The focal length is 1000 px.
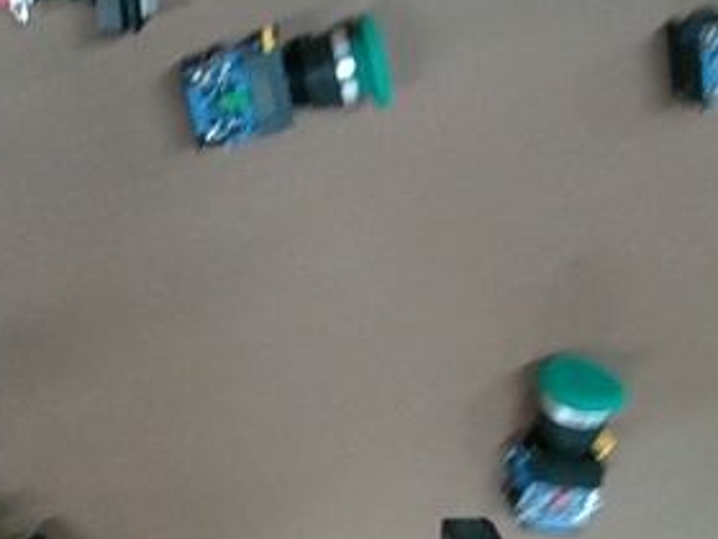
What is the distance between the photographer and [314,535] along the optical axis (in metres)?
0.496

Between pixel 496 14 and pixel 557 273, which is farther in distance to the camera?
pixel 557 273

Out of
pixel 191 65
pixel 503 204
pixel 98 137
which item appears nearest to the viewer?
pixel 191 65

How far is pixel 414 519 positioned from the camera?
1.645ft

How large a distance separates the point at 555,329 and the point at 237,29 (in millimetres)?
200

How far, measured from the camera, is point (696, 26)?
0.406 meters

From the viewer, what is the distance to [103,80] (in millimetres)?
387

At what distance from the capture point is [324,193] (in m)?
0.424

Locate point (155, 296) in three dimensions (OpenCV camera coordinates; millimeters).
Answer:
(-90, 12, 430)

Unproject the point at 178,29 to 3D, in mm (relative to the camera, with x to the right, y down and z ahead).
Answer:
(-72, -96, 384)

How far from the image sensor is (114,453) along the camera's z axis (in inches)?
18.06

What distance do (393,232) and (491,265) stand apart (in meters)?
0.048

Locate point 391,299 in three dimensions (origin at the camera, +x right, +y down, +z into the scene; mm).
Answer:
(13, 12, 450)

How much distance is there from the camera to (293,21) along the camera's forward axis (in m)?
0.391

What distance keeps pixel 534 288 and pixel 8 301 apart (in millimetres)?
232

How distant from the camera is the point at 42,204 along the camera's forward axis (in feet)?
1.324

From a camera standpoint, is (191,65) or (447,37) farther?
(447,37)

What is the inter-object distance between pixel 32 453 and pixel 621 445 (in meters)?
0.279

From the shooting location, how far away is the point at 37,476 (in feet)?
1.497

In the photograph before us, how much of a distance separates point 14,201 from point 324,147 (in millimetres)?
132

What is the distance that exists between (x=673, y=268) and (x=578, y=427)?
0.083 meters

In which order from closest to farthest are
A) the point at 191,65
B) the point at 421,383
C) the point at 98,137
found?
the point at 191,65 → the point at 98,137 → the point at 421,383
